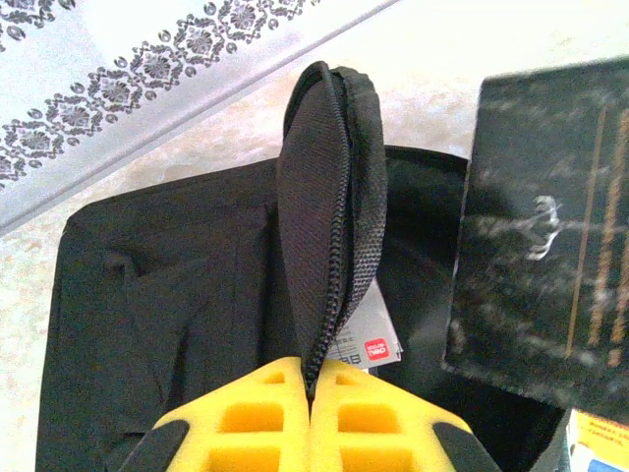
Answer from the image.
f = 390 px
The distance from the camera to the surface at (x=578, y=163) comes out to 0.162m.
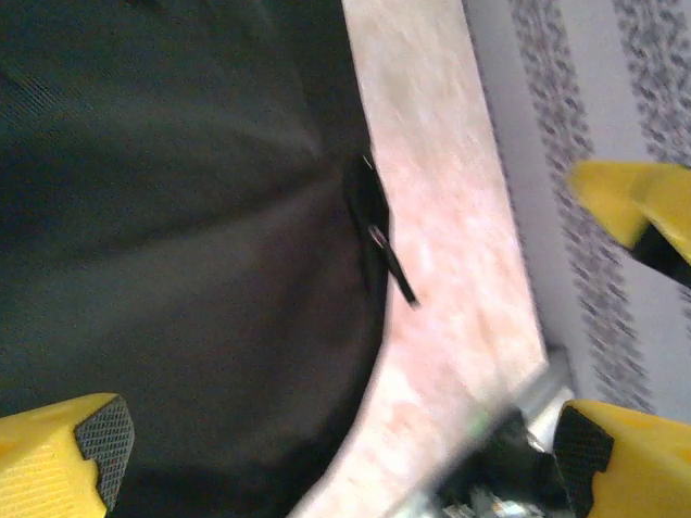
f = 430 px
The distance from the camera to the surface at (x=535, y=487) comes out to 0.432m.
